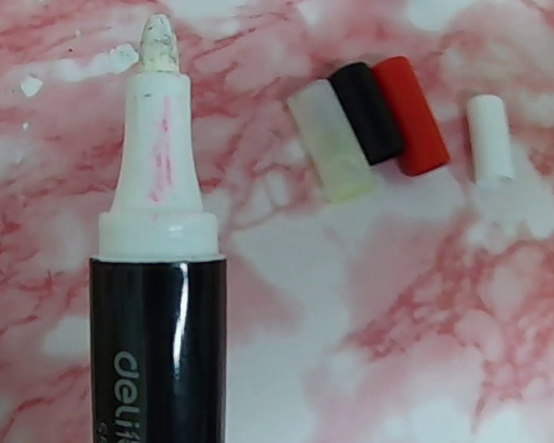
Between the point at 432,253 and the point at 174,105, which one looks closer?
the point at 174,105

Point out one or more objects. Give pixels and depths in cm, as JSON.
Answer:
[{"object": "black-barrelled marker pen", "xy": [154, 356], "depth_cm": 5.5}]

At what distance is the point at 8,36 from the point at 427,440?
183 mm

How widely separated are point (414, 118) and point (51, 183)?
4.49 inches

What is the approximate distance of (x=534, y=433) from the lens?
0.189m

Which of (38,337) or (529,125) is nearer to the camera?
(38,337)

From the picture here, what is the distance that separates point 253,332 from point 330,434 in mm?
38

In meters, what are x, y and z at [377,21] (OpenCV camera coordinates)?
(0.040, -0.074, 0.210)

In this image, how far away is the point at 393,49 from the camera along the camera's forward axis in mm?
208

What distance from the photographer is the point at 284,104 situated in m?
0.187

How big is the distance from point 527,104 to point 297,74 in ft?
0.346

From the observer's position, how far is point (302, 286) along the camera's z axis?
0.172 metres

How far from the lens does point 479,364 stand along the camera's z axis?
18.7cm

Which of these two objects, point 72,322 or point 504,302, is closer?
point 72,322

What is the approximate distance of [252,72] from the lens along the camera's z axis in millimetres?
186

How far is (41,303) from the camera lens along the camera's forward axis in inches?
5.80

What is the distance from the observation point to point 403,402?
174 mm

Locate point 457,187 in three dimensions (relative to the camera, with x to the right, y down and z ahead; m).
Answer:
(0.064, -0.012, 0.201)
